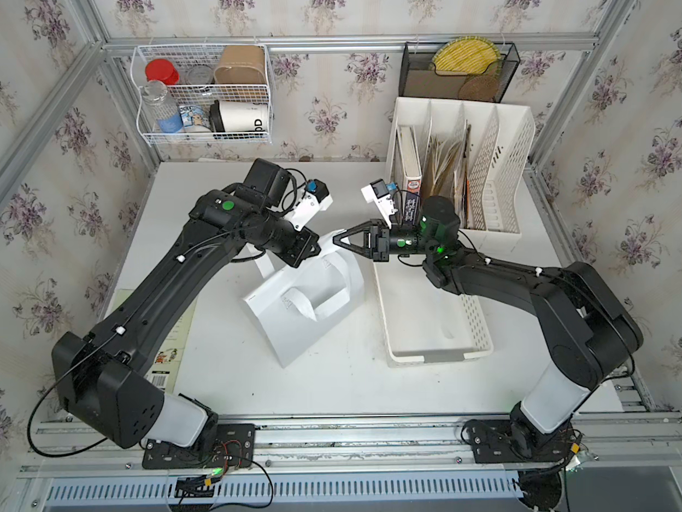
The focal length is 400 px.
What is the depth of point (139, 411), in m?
0.426
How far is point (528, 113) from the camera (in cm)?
97.4
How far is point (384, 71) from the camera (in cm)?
106.1
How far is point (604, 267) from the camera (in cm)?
98.7
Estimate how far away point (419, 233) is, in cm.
71.6
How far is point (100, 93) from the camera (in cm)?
100.8
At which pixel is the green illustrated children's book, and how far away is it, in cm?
(168, 353), 85.6 cm
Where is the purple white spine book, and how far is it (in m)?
(409, 149), 0.908 m
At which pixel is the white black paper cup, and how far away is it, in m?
(224, 116), 0.928 m
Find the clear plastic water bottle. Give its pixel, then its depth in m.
(164, 109), 0.932 m
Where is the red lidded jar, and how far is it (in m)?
(158, 69), 0.932 m
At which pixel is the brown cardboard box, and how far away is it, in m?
(237, 64), 0.888 m
